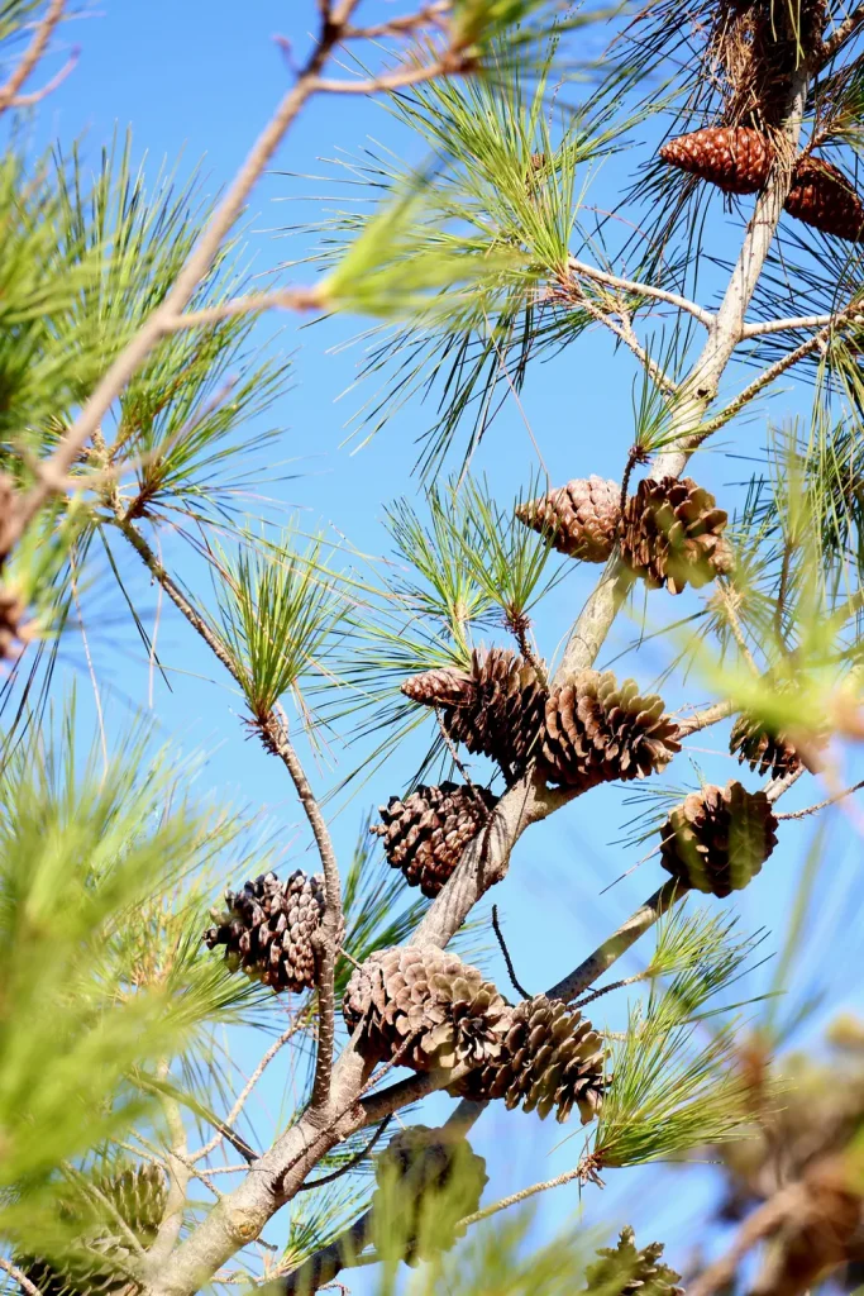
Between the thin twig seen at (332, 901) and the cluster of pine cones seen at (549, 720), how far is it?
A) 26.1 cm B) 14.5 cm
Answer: B) 14.5 cm
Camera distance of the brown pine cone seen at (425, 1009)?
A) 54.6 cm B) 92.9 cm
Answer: B) 92.9 cm
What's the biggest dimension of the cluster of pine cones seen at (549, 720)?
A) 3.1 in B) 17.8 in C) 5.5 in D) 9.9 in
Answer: C) 5.5 in
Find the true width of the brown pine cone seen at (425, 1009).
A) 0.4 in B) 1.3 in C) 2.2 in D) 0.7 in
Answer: C) 2.2 in
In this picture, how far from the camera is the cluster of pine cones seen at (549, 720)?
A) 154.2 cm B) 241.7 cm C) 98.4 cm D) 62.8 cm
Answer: C) 98.4 cm
